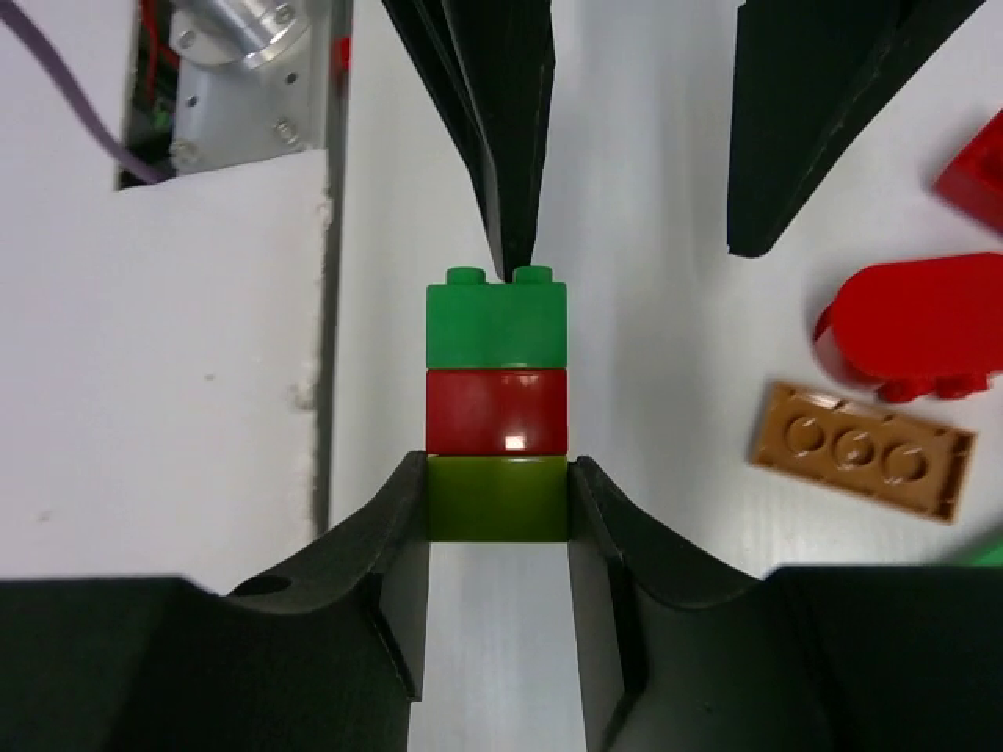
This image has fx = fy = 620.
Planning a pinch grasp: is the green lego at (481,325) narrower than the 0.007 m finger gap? nope
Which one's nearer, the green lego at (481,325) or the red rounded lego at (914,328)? green lego
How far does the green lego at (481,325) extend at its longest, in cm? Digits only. 3.1
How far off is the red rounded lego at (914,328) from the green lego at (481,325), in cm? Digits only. 14.4
